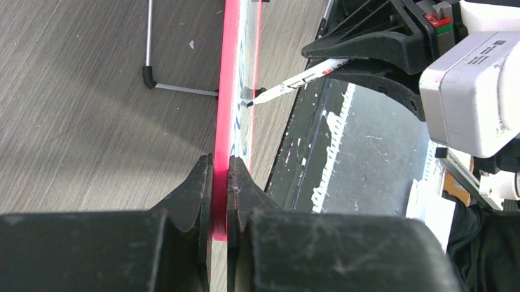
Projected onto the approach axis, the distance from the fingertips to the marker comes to 4.3 inches.
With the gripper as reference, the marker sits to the right.
